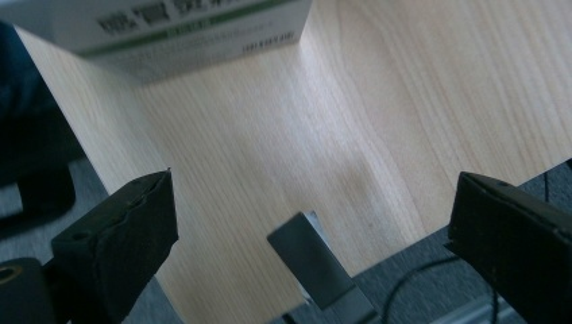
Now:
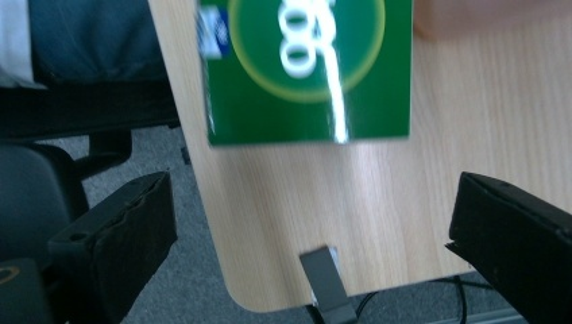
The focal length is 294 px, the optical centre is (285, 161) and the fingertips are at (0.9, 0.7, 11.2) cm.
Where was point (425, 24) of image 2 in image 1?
out of view
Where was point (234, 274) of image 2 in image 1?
[182, 292]
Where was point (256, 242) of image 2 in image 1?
[202, 234]
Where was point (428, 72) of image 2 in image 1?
out of view
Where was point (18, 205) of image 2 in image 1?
out of view
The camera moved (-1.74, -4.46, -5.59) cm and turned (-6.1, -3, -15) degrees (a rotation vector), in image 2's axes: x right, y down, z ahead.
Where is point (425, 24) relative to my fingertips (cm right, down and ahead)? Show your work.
In image 1: out of view, so can't triangulate
Depth ≈ 15.8 cm
Right of the camera = (x − centre x) × depth ÷ focal length = (425 − 285) × 15.8 ÷ 294 = 7.5 cm
Down from the camera = (y − centre y) × depth ÷ focal length = (24 − 161) × 15.8 ÷ 294 = -7.4 cm
Offset = (right, down, depth) − fingertips = (7.5, -7.4, 15.8) − (0.9, 0.7, 11.2) = (6.6, -8.1, 4.6) cm
Between the fingers? no
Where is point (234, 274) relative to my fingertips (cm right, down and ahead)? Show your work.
In image 1: (182, 292)
Lens distortion: small
With the camera's turn undone = (182, 292) rotated by (6.1, 3, 15) degrees = (177, 227)
Shift in x = 177 − 234 = -57 px
Pixels from centre = 177 − 285 = -108 px
Depth = (focal length × move right − pixels from centre × move ahead) ÷ shift = (294 × (-1.74) − (-108) × (-5.59)) ÷ (-57) = (-511.56 − 603.72) ÷ (-57) = -1115.28 ÷ (-57) = 19.6 cm
Right of the camera = (x − centre x) × depth ÷ focal length = (234 − 285) × 19.6 ÷ 294 = -3.4 cm
Down from the camera = (y − centre y) × depth ÷ focal length = (274 − 161) × 19.6 ÷ 294 = 7.5 cm
Offset = (right, down, depth) − fingertips = (-3.4, 7.5, 19.6) − (0.9, 0.7, 11.2) = (-4.3, 6.8, 8.4) cm
Between the fingers? no
